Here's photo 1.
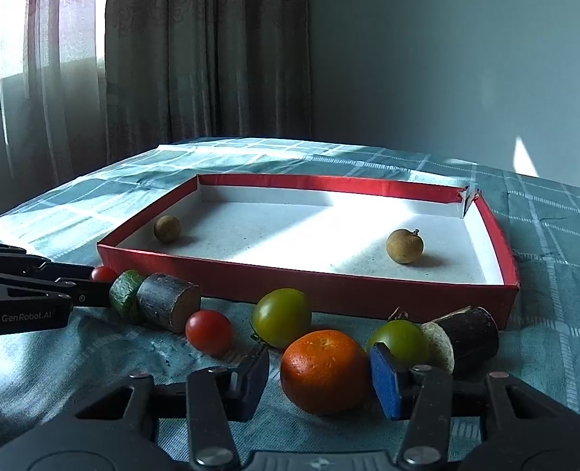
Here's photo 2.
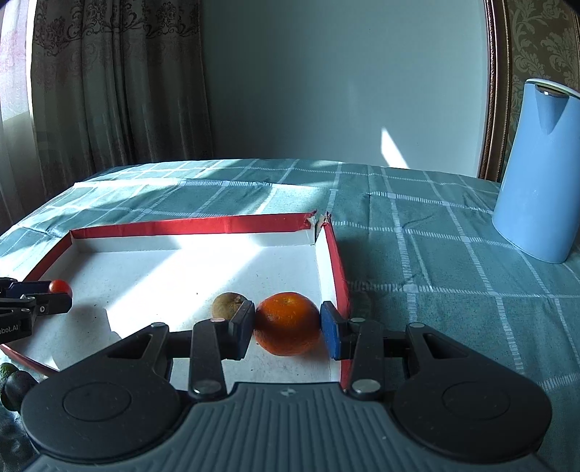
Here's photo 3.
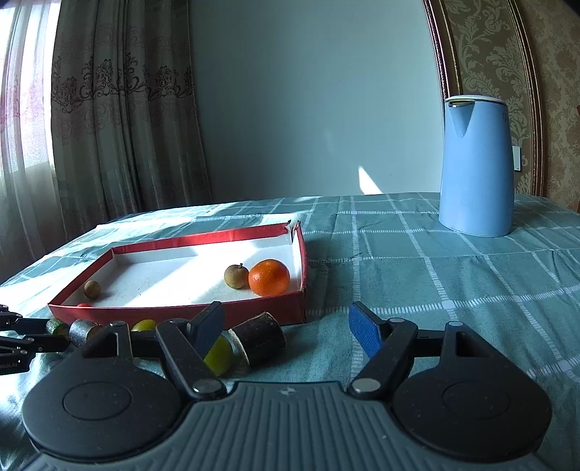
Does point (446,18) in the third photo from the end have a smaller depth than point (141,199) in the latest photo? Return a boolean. True
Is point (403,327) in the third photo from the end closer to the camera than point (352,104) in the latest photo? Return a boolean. True
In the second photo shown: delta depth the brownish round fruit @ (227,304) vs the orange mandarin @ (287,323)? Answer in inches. 1.4 inches.
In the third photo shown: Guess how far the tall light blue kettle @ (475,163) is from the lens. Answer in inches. 13.5 inches.
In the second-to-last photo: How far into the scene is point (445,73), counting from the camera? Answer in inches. 26.5 inches.
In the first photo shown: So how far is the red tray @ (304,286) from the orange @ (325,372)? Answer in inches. 3.1 inches.
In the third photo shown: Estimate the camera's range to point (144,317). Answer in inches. 9.0 inches.
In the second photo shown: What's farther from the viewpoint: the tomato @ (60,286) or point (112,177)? Point (112,177).
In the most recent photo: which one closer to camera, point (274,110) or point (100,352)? Point (100,352).
